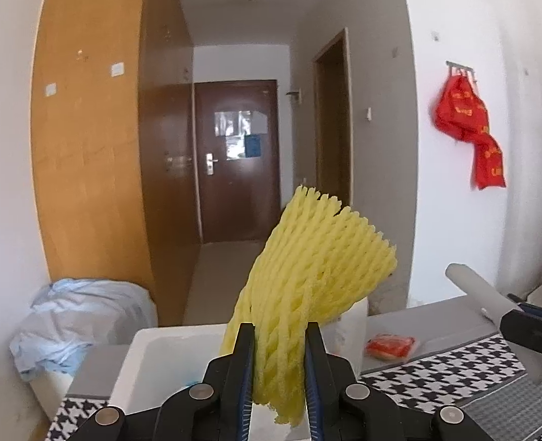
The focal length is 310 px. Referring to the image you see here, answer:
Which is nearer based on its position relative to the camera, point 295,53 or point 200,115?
point 295,53

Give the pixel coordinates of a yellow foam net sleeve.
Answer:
(316, 284)

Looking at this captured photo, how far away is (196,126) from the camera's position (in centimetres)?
362.0

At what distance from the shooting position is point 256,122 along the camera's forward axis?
3.722 metres

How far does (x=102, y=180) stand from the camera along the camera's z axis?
1.249 meters

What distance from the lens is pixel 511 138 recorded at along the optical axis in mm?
1398

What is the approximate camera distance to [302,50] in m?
3.032

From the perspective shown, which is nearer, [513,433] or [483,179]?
[513,433]

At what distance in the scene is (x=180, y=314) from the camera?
6.283ft

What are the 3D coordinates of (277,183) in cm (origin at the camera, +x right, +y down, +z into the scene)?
(8.2, -46.8, 390.8)

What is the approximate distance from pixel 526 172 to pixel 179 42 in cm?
281.8

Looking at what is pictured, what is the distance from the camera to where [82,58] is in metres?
1.111

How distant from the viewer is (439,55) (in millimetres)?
1247

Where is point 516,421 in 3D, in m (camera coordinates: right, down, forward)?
(0.335, 0.261, 0.254)

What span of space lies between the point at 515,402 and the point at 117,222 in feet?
4.863

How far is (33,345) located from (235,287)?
5.979ft

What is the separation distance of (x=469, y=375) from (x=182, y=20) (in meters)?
3.173

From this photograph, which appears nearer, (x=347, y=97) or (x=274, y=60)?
(x=347, y=97)
